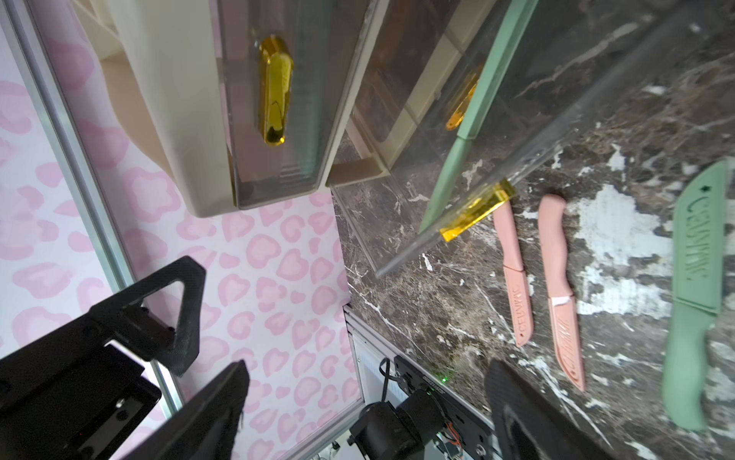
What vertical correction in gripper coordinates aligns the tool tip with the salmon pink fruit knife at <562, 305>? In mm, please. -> down: 70
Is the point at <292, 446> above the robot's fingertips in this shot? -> no
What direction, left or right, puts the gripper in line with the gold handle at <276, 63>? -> left
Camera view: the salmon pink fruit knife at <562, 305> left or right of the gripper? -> right
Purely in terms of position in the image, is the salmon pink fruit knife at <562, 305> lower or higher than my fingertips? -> higher
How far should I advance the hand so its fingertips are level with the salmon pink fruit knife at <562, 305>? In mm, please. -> 116
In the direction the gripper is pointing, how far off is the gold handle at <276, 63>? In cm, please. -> 6.2
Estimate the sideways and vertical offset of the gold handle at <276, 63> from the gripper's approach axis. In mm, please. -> left: 38, up: 98
